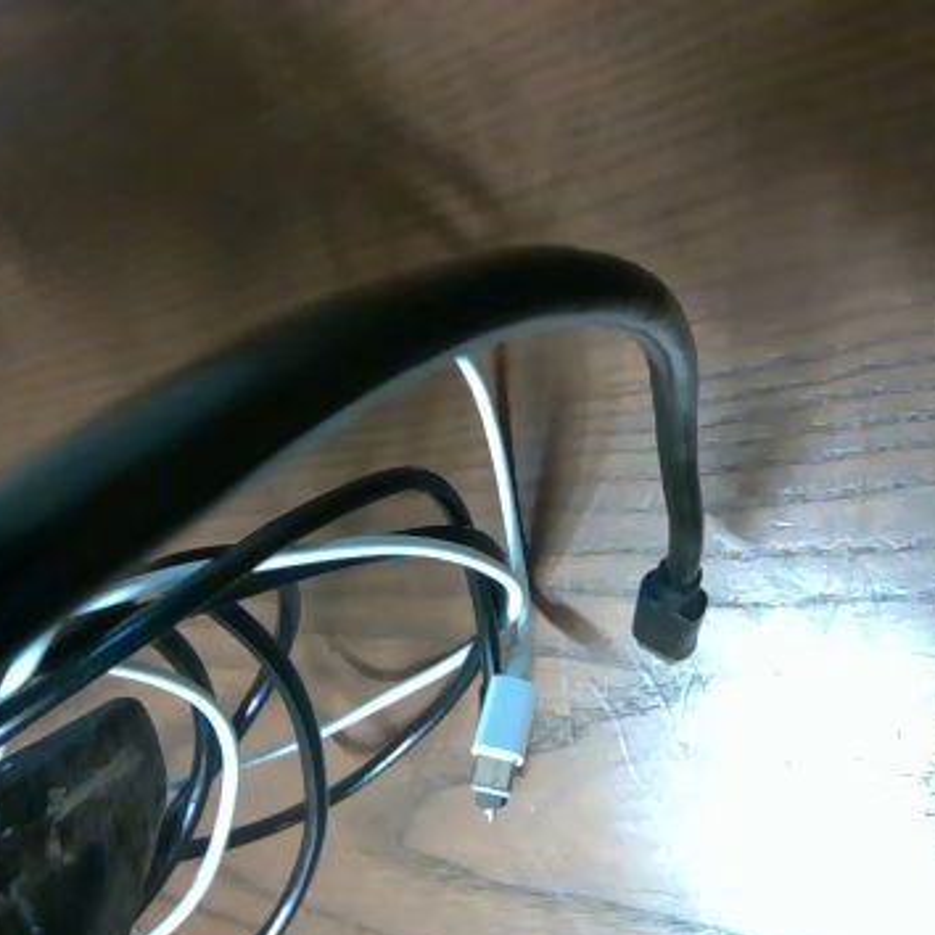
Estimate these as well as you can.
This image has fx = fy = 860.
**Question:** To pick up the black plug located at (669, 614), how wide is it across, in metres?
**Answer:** 0.013 metres

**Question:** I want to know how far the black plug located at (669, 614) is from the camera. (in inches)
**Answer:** 6.8 inches

